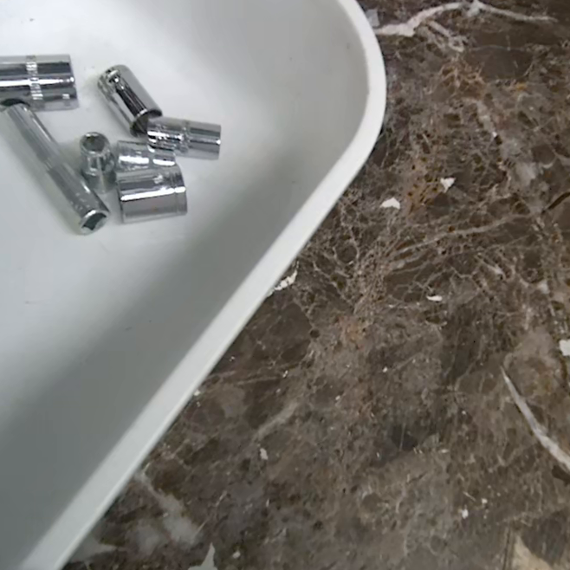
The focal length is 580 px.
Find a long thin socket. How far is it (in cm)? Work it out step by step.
Position in the image: (83, 198)
Edges: (18, 102), (98, 227)
Apparent size = √((98 - 18)² + (227 - 102)²) = 148 px
True size ≈ 4.9 cm
Distance = focal length × true size / apparent size = 580 × 4.9 / 148 = 19.2 cm
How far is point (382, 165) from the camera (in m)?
0.238
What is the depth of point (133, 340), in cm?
18.2
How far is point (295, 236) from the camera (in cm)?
13.9
